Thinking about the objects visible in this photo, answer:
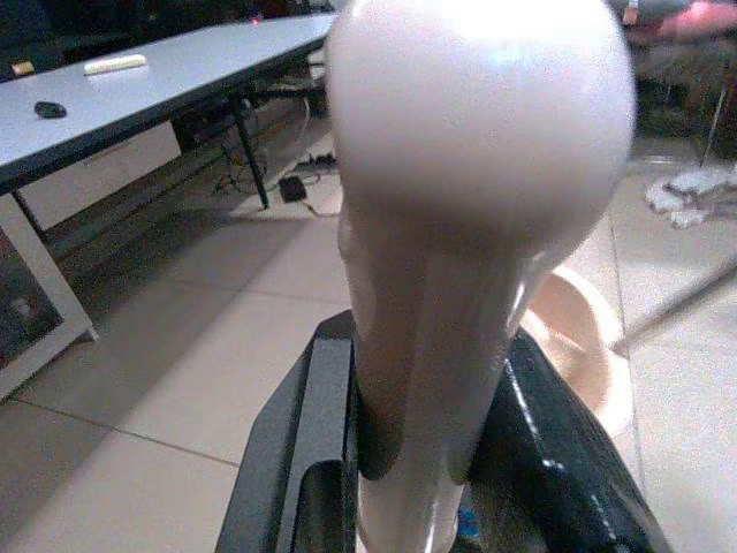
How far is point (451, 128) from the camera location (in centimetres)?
4.9

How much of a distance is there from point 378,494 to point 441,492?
0.011 m

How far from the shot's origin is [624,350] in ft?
1.676

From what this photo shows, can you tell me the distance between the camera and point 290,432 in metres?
0.065

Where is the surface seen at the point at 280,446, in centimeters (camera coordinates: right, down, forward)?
(-1.3, 2.3, 6.4)

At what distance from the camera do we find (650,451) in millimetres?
800

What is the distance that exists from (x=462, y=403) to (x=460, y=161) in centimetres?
3.0

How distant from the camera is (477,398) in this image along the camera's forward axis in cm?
6.0

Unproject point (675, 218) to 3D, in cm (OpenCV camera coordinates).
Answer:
(86.7, -16.3, 133.9)

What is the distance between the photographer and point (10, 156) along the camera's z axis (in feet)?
1.778

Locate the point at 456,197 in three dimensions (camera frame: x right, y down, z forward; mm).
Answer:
(9, -8, 50)

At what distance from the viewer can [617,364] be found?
49.0 centimetres

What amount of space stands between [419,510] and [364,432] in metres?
0.022

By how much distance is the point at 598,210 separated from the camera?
0.061m

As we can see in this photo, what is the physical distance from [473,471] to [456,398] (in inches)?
0.94

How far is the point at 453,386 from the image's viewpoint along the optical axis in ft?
0.189

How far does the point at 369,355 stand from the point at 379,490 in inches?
1.20

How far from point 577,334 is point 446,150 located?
0.554 metres
